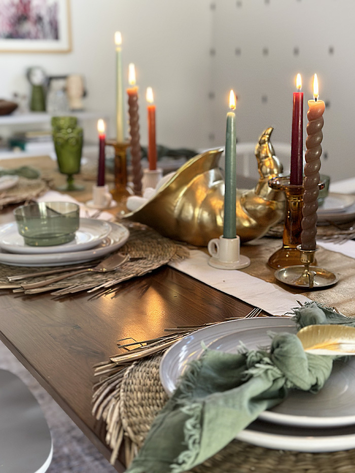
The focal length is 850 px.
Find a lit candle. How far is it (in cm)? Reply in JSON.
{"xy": [311, 170], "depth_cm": 129.8}
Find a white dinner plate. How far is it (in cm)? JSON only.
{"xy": [206, 336], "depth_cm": 110.6}
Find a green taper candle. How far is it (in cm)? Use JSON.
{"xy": [230, 173], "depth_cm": 139.7}
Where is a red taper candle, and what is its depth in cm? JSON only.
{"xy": [297, 137], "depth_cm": 136.1}
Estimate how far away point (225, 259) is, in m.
1.439
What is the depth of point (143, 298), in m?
1.322
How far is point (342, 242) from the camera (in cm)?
154.5
